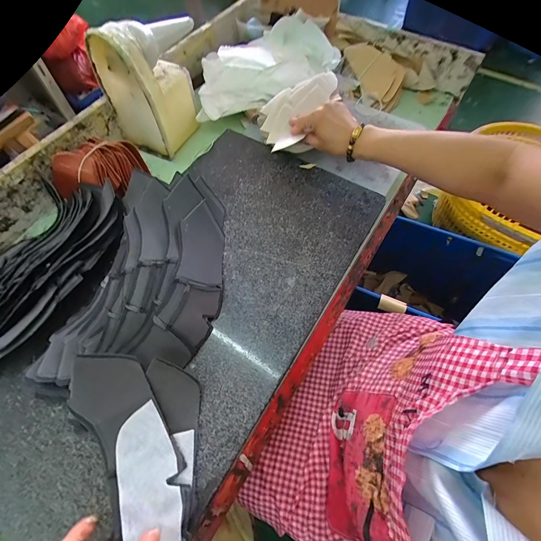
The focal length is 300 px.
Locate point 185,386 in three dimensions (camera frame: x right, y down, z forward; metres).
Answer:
(-0.104, 0.142, 0.370)

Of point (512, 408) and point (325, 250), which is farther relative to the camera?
point (325, 250)

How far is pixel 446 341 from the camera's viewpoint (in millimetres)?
304

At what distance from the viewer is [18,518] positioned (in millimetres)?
323

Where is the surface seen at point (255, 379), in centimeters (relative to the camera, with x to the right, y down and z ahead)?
(-1.9, 13.7, 38.2)

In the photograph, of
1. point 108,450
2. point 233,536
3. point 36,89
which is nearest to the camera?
point 108,450

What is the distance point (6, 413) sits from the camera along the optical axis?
0.374 metres

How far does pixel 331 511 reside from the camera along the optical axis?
400mm

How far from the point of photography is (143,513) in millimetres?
314

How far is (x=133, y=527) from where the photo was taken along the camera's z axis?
30.8 cm

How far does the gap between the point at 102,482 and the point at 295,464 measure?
255mm

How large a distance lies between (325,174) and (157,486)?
0.500 meters

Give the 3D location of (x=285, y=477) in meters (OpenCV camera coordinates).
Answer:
(0.021, 0.301, 0.440)

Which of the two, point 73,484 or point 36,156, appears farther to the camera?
point 36,156

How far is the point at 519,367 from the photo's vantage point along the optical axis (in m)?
0.214

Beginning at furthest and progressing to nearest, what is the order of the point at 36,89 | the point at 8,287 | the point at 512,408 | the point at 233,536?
the point at 36,89 → the point at 233,536 → the point at 8,287 → the point at 512,408

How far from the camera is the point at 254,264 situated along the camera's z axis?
454 millimetres

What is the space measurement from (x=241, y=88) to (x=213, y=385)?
22.16 inches

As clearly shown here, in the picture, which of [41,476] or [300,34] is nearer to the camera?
[41,476]

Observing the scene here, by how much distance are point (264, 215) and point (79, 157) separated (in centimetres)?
32.6

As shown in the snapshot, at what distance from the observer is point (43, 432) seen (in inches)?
14.28

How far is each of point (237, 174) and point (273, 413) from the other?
0.391 meters

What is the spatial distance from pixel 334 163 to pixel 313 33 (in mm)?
343
